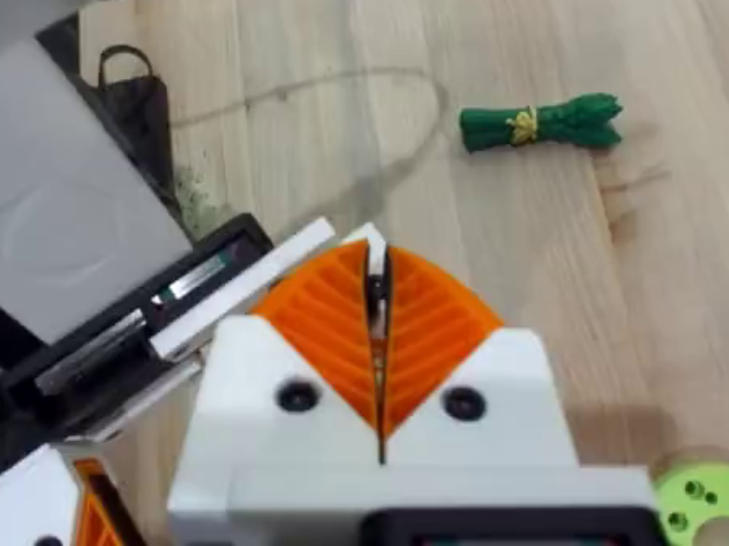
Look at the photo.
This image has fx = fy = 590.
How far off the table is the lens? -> 381 mm
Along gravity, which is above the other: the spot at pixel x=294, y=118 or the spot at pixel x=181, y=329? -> the spot at pixel x=181, y=329
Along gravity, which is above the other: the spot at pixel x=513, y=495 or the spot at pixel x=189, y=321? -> the spot at pixel x=513, y=495
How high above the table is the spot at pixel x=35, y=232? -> 234 mm
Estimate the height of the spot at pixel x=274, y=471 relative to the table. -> 300 mm
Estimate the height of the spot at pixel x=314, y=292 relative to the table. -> 264 mm
